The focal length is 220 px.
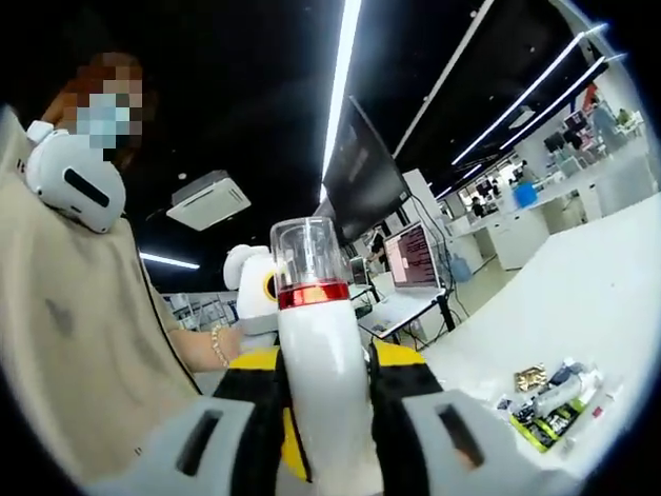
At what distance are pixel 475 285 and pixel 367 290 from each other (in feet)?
6.987

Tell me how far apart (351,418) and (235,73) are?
2.042 meters

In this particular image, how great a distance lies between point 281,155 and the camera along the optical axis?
2596mm

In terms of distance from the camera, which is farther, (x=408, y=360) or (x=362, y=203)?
(x=362, y=203)

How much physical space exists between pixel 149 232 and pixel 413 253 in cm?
355.5

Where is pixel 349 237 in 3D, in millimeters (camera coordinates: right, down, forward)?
(90, -49, 1025)

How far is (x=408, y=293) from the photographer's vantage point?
0.808 meters

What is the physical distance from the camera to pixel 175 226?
9.357 feet

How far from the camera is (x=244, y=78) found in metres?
1.339

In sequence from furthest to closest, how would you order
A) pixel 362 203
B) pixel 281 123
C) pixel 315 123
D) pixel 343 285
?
pixel 315 123, pixel 281 123, pixel 362 203, pixel 343 285

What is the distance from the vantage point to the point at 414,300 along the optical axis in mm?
693

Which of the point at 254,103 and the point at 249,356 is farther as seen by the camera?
the point at 254,103

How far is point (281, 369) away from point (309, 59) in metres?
2.135

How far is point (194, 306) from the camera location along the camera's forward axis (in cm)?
452.0

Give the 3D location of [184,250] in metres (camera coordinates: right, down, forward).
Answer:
(-2.853, 0.041, 3.664)

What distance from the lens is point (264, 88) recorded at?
1544 mm

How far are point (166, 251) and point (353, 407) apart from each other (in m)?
4.421

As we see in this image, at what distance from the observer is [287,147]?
98.97 inches

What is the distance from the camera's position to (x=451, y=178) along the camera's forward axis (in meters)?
4.739

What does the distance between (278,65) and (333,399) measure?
2086 mm

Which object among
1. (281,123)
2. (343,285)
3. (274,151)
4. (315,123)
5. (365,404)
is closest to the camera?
(365,404)

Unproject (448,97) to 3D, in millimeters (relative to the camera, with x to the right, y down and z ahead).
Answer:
(1779, -2253, 2388)

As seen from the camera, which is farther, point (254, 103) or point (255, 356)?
point (254, 103)
